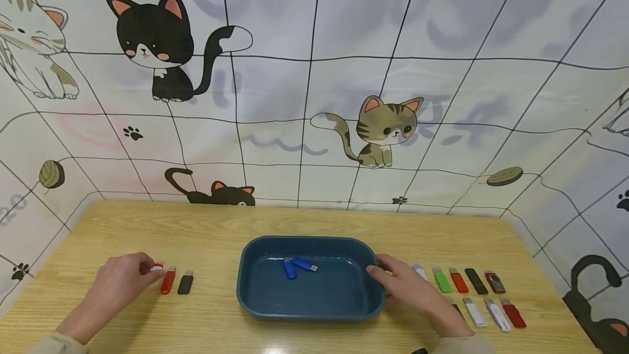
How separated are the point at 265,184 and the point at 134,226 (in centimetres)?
30.9

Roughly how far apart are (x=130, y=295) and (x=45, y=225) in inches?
10.83

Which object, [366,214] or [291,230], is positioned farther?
[366,214]

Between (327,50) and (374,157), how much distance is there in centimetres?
25.1

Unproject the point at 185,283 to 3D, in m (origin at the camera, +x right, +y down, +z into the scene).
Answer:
(-0.238, 0.220, 0.502)

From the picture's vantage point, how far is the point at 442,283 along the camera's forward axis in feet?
1.842

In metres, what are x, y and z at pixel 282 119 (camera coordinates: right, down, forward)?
(-0.057, -0.113, 0.507)

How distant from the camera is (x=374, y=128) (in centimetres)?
53.4

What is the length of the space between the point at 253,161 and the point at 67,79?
336 mm

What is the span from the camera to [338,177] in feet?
2.053

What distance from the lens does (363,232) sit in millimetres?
648

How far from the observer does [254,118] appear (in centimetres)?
49.8

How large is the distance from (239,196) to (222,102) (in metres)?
0.269

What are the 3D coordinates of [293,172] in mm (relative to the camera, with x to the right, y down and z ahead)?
(-45, -10, 608)

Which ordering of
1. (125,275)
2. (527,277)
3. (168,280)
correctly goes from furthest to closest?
1. (527,277)
2. (168,280)
3. (125,275)

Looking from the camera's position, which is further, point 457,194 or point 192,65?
point 457,194

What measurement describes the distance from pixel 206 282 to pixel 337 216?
32.9 cm

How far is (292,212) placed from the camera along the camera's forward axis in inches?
26.86

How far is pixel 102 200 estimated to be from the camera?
63.9 centimetres

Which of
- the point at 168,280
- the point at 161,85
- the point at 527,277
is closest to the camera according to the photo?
the point at 161,85

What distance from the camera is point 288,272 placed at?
21.32 inches

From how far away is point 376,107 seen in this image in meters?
0.503

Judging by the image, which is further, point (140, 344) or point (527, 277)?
point (527, 277)
